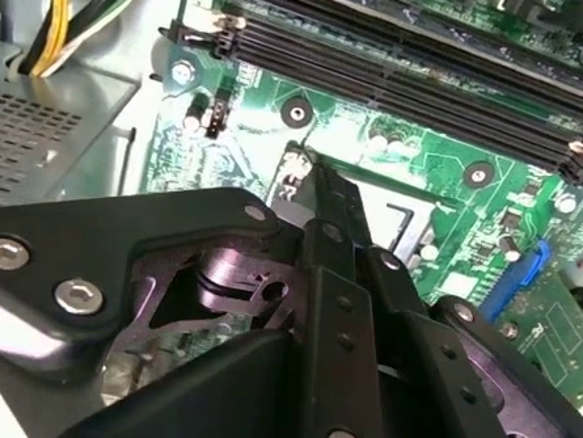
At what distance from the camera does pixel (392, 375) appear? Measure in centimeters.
approx. 9.6 centimeters
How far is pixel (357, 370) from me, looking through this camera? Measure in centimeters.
approx. 8.0 centimeters
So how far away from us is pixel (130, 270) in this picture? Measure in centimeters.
approx. 8.2 centimeters
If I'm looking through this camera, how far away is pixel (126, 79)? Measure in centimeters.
approx. 19.7 centimeters
